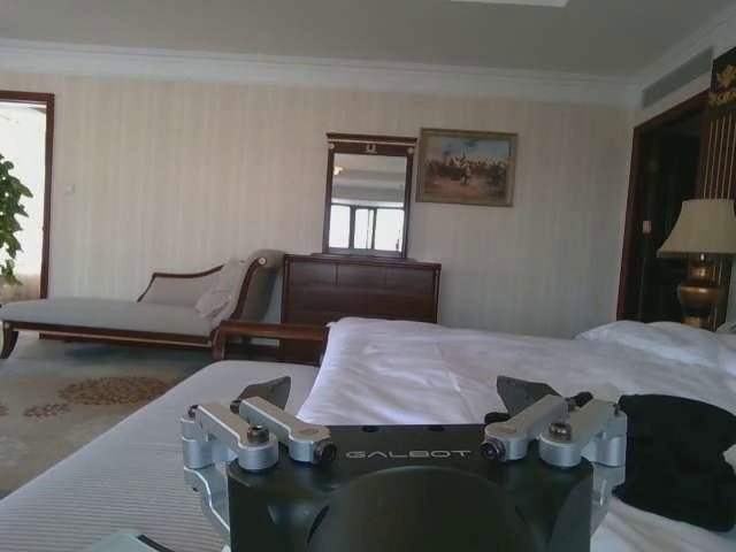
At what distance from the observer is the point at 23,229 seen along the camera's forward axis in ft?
13.529

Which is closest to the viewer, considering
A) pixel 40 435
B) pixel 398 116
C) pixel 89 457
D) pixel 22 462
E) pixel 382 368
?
pixel 89 457

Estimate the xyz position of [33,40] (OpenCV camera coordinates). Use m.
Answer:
(-2.732, -1.970, 3.674)

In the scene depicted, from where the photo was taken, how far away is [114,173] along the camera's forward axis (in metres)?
3.771

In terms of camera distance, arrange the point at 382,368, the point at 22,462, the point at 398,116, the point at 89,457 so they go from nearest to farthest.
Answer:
the point at 89,457, the point at 382,368, the point at 22,462, the point at 398,116

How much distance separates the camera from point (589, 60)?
3387 millimetres

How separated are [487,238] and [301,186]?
1.595m

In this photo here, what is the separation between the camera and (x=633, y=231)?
11.798 ft

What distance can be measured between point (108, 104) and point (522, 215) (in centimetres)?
356.6

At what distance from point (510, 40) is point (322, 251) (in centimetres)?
207.9

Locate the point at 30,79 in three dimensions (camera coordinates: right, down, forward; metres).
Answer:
(-2.817, -1.685, 3.744)

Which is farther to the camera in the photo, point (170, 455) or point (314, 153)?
point (314, 153)

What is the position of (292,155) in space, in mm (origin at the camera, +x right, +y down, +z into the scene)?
(-632, -1047, 3749)

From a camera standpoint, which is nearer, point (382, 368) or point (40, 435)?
point (382, 368)

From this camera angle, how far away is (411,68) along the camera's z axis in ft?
12.083

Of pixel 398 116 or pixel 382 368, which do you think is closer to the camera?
pixel 382 368

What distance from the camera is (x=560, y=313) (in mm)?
3776

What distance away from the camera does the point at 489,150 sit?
12.181 feet

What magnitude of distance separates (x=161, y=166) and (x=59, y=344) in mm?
1664

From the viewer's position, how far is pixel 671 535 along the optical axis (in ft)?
1.470

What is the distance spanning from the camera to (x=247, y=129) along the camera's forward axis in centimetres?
374.2

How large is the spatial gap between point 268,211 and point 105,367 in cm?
167.5

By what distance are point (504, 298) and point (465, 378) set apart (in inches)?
115.71
